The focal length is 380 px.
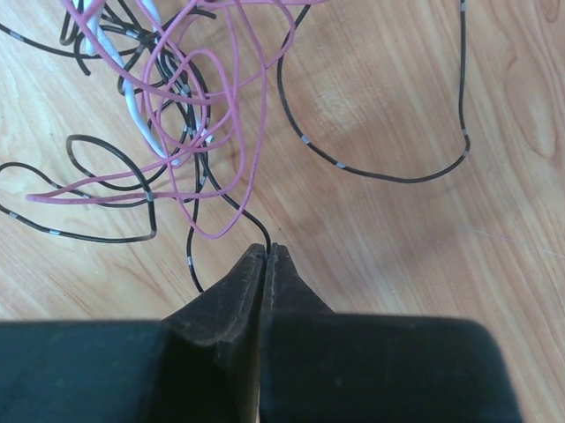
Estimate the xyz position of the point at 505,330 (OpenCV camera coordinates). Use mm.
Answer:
(110, 59, 187)

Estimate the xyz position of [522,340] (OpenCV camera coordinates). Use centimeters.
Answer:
(12.0, 6.5, 19.0)

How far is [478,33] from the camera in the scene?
0.14 metres

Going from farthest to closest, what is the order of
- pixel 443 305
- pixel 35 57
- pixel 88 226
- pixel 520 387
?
pixel 520 387 → pixel 443 305 → pixel 88 226 → pixel 35 57

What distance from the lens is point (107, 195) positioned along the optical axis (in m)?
0.15

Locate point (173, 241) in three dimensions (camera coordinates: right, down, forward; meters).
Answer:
(-0.047, 0.013, 0.163)

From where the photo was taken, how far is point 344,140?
15.0cm

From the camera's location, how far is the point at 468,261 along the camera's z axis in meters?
0.17

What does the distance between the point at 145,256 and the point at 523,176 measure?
0.17m

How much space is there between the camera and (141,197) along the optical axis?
0.509 ft

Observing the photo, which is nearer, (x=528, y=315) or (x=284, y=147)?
(x=284, y=147)

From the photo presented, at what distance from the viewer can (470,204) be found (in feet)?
0.53

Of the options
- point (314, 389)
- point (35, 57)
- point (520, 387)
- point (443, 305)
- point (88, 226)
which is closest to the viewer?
point (314, 389)

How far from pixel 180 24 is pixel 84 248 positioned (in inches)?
3.99

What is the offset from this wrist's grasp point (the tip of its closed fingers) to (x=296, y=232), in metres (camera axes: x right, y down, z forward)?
(0.014, -0.008, 0.014)

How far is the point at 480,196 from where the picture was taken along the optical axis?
0.528 ft

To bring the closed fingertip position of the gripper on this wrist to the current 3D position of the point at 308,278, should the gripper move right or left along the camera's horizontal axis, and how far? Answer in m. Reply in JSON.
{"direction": "right", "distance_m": 0.020}

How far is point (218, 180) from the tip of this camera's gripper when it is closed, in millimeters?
35

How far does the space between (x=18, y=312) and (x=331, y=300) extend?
0.14 metres

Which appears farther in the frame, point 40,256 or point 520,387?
point 520,387

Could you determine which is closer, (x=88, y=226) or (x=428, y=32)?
(x=428, y=32)

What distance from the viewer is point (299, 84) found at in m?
0.14

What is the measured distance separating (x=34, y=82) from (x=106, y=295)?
93mm

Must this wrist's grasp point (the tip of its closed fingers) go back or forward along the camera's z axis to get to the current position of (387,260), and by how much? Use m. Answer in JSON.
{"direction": "forward", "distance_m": 0.021}

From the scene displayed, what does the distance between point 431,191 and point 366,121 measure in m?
0.04

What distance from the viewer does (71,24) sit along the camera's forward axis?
5.18 inches

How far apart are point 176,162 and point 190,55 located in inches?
1.61
